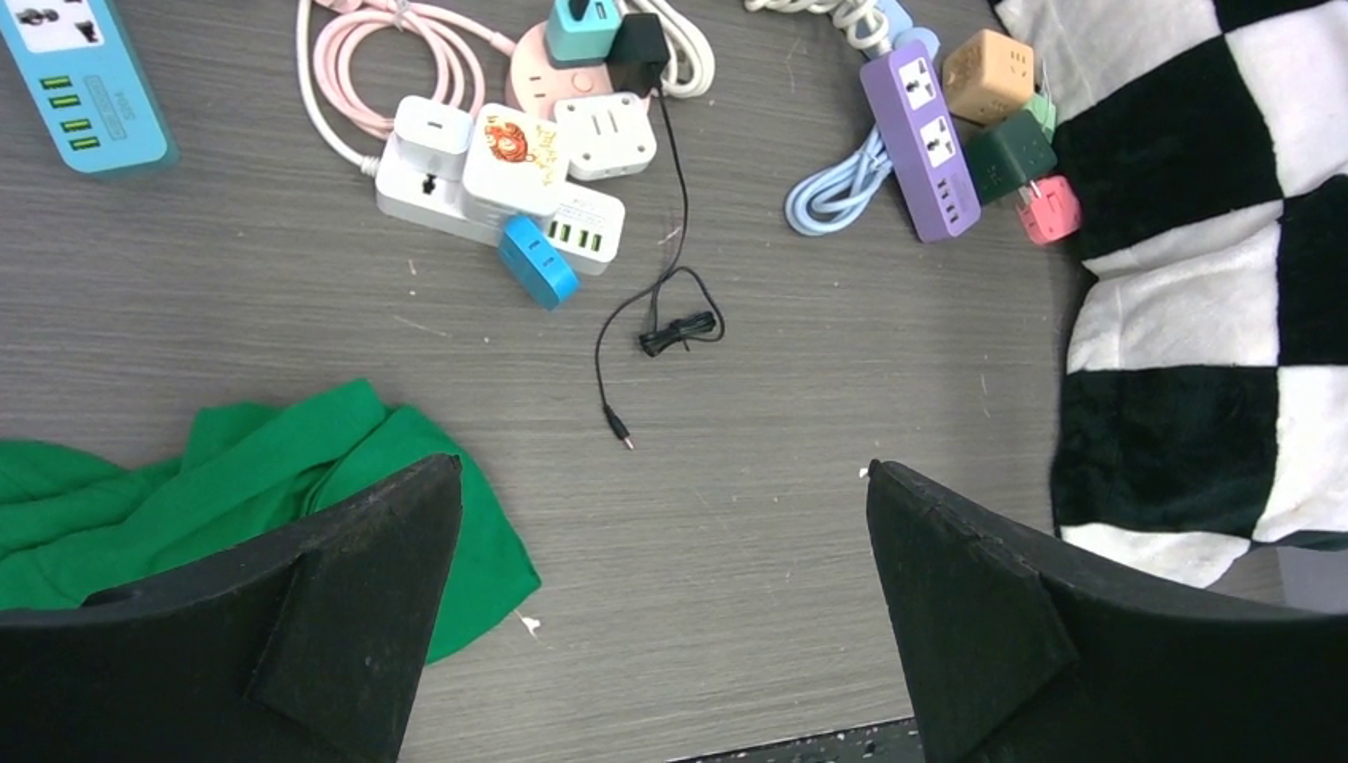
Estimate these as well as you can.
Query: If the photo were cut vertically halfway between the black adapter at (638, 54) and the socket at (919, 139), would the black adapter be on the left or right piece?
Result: left
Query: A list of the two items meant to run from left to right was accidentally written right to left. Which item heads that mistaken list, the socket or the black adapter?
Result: the socket
